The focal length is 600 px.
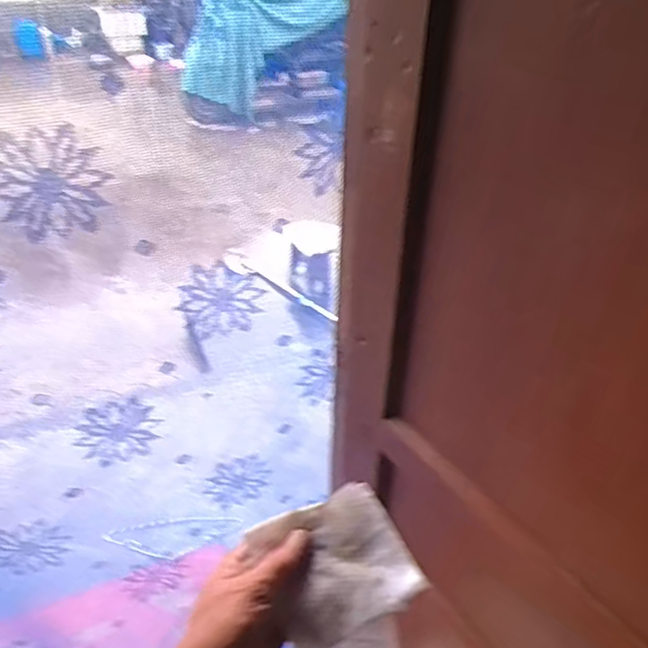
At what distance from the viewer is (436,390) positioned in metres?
0.484

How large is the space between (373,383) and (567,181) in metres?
0.256

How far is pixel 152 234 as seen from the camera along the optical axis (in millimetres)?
501

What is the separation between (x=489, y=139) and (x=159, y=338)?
32.7 cm

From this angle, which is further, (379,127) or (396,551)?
(379,127)

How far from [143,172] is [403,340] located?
0.250 metres

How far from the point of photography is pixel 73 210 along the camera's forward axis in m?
0.423

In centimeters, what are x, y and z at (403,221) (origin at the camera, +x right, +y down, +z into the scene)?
(6.0, -7.6, 45.4)

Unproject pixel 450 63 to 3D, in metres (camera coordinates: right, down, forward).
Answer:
(0.078, -0.161, 0.383)

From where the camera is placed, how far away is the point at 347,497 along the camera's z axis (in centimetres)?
37.4

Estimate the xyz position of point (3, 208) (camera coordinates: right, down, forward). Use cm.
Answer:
(-20.4, -7.3, 38.1)

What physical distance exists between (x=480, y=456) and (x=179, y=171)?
13.90 inches

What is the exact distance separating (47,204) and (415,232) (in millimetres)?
259

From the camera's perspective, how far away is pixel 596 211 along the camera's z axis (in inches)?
13.49

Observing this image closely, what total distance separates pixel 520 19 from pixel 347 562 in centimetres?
32.7

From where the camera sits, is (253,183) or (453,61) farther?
(253,183)

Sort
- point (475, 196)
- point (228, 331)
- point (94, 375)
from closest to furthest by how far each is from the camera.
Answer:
point (475, 196)
point (94, 375)
point (228, 331)

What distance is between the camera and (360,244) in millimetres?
510

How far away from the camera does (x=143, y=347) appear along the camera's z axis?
21.18 inches

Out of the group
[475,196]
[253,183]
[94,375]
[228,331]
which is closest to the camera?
[475,196]

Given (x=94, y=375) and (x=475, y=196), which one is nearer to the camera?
(x=475, y=196)

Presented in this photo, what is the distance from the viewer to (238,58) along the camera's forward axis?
56.8cm

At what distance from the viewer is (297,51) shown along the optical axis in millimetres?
626
